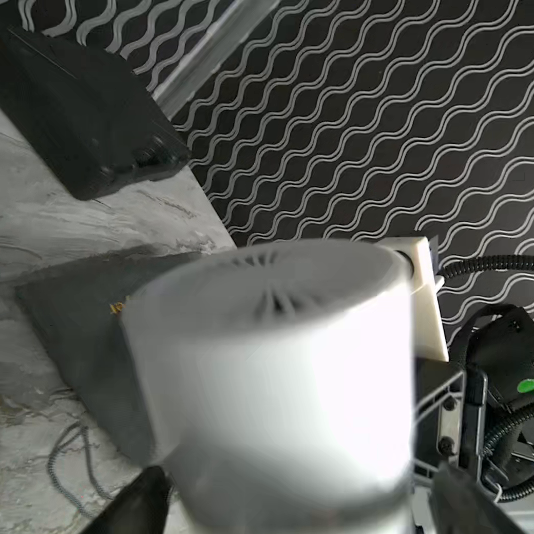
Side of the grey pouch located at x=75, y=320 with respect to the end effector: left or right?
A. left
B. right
A. left
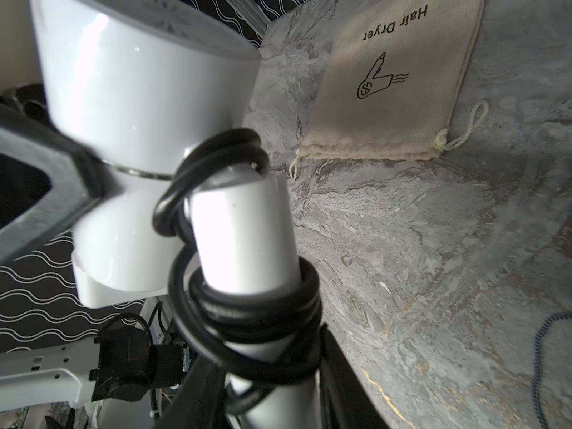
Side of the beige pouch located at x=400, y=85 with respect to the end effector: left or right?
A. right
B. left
A. right
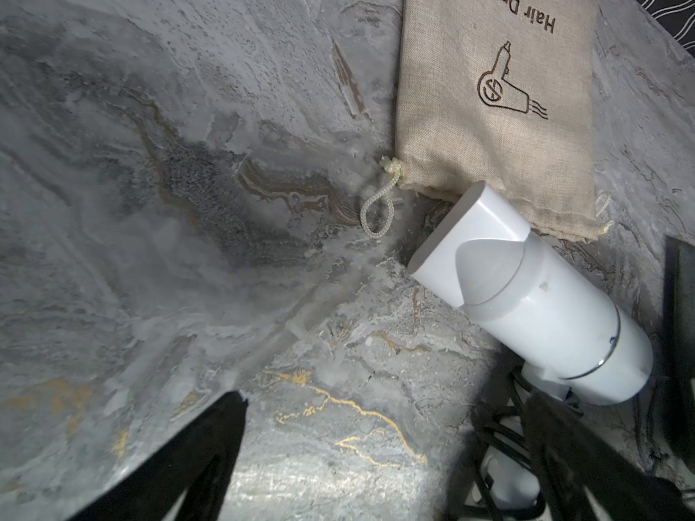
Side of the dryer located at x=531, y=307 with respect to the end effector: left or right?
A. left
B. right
B. right
